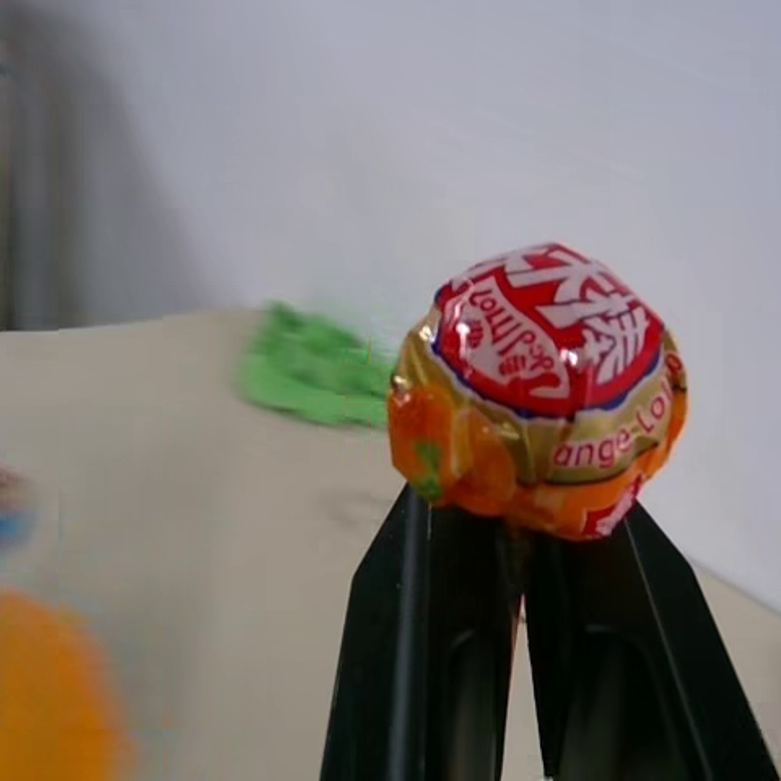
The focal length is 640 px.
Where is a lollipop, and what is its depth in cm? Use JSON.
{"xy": [537, 399], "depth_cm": 6.1}
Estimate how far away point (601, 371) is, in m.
0.062
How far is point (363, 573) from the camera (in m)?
0.064
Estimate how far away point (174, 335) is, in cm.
79.3
